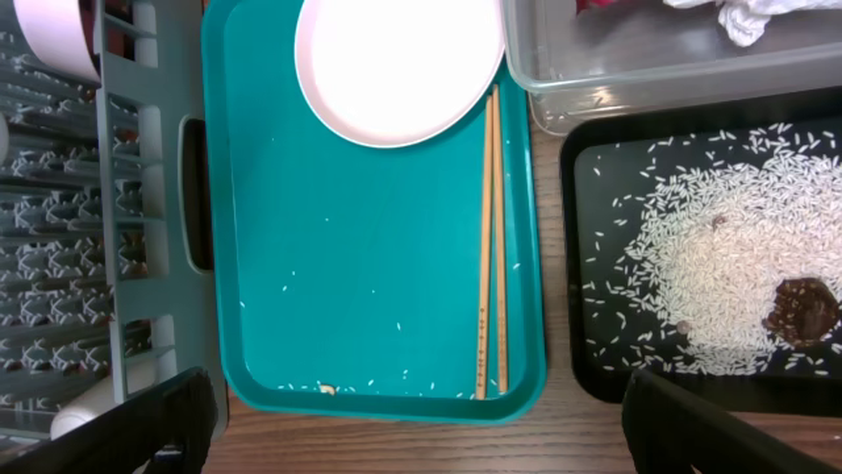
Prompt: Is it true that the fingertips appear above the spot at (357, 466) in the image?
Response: Yes.

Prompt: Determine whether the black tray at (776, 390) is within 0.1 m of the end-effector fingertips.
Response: no

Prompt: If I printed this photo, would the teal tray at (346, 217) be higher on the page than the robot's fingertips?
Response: Yes.

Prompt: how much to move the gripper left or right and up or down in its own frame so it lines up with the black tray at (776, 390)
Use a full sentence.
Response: To line the gripper up with the black tray at (776, 390) in its own frame, it should move 23.1 cm right and 13.3 cm down.

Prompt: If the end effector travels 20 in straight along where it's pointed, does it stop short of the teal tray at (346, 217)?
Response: no

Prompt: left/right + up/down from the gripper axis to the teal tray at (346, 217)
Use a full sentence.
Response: The alignment correction needed for the teal tray at (346, 217) in the end effector's frame is 6.5 cm left and 7.2 cm down.

